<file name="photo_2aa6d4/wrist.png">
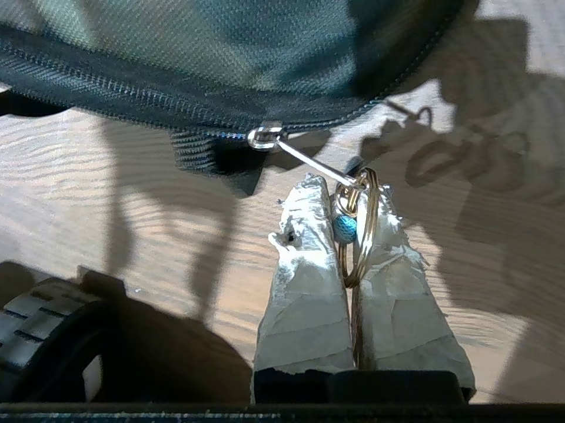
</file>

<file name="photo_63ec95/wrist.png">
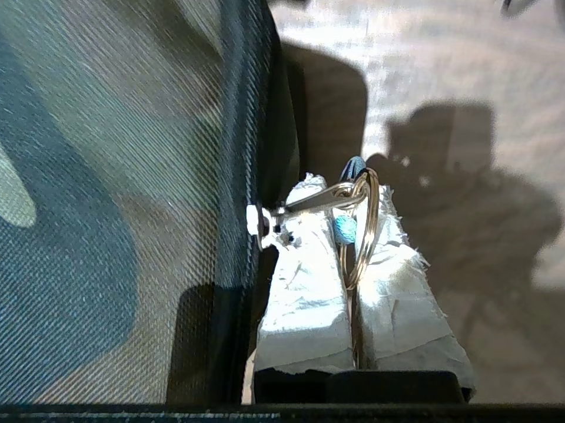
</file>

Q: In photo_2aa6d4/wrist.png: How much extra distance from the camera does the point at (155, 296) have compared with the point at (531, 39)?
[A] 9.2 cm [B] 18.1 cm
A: B
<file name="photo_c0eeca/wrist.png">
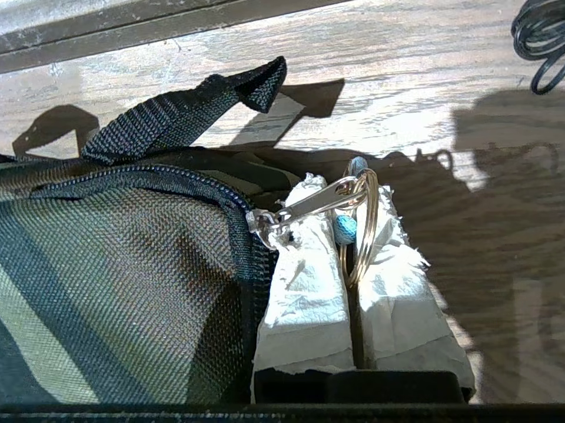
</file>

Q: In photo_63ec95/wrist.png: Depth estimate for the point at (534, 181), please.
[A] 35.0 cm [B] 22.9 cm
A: B
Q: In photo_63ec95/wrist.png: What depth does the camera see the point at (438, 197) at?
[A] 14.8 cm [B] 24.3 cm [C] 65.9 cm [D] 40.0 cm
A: B
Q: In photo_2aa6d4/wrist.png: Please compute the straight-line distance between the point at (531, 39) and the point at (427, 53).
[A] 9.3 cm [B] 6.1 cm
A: B
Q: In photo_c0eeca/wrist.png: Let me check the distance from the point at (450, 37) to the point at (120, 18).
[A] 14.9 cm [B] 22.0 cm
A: B
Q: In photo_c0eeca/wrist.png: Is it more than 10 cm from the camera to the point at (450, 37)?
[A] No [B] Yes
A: B
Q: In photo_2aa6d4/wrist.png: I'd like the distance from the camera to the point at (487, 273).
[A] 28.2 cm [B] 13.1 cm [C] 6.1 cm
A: A
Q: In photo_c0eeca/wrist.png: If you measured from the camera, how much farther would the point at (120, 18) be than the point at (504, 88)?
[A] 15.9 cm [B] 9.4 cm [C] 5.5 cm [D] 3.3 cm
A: C
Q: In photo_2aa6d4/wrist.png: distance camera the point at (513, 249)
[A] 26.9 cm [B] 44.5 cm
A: A
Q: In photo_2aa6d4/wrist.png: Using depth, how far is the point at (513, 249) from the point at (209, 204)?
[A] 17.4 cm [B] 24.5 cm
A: B
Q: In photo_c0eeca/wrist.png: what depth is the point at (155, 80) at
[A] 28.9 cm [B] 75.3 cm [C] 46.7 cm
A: A
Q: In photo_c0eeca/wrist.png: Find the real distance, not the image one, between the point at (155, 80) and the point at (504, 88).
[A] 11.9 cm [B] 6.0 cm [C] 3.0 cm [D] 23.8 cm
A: D
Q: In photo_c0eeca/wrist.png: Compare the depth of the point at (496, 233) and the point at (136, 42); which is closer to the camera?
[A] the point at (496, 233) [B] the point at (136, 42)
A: A
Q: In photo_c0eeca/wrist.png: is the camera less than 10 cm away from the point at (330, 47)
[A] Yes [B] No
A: B
